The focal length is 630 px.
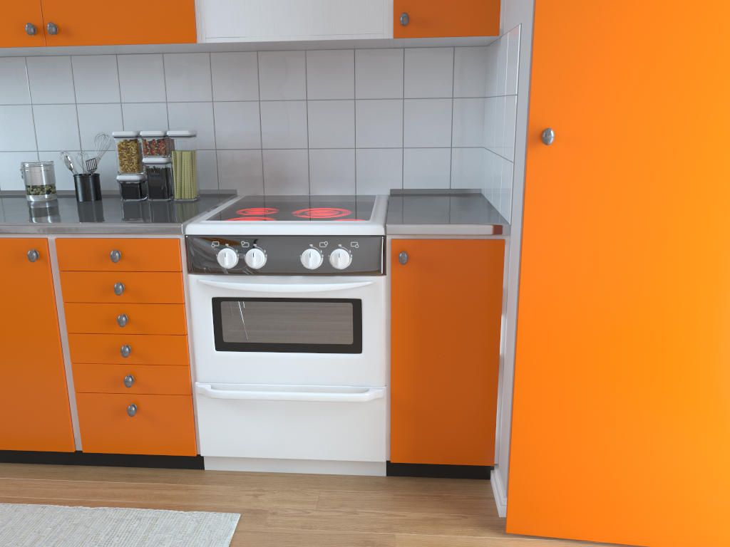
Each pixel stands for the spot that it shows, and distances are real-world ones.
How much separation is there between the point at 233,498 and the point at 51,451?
0.70m

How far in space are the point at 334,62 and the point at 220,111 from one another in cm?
49

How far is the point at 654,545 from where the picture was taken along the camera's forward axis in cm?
174

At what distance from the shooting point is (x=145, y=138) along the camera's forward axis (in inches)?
91.7

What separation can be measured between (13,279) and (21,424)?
0.52 metres

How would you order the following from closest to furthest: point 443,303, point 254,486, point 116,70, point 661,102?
point 661,102, point 443,303, point 254,486, point 116,70

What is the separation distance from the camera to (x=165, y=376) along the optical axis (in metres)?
2.06

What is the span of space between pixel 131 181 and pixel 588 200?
1.63m

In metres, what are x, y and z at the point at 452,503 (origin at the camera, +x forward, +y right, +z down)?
(1.97, 0.33, 0.74)

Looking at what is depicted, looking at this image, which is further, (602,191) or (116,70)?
(116,70)

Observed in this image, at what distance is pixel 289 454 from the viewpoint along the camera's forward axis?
2088 millimetres

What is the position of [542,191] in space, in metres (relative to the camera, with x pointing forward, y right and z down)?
(1.56, 0.48, -0.19)

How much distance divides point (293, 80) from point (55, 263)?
110 cm

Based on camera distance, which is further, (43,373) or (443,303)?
(43,373)

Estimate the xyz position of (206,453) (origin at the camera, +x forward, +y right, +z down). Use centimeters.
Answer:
(211, -47, 63)

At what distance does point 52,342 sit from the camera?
206 centimetres

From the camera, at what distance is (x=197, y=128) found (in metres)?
2.52

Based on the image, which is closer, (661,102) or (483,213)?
(661,102)

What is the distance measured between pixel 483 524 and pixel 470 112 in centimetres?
146

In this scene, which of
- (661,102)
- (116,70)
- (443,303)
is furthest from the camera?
(116,70)

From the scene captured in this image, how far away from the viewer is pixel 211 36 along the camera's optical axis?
2.09 meters

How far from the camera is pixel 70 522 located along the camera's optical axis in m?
1.89

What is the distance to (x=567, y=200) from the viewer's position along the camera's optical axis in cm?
155
